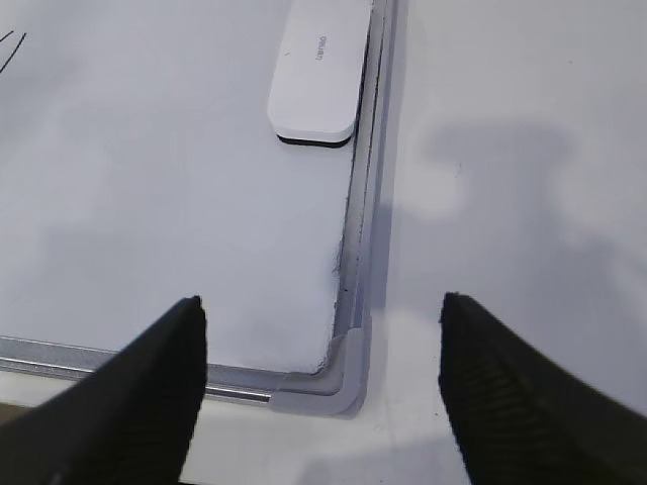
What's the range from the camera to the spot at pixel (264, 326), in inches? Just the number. 11
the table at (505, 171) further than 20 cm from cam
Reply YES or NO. YES
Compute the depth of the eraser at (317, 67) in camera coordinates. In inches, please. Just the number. 14
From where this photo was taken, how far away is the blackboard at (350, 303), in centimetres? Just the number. 29
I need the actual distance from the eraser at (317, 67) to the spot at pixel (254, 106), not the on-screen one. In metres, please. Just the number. 0.06
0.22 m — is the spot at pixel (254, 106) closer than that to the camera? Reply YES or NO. NO
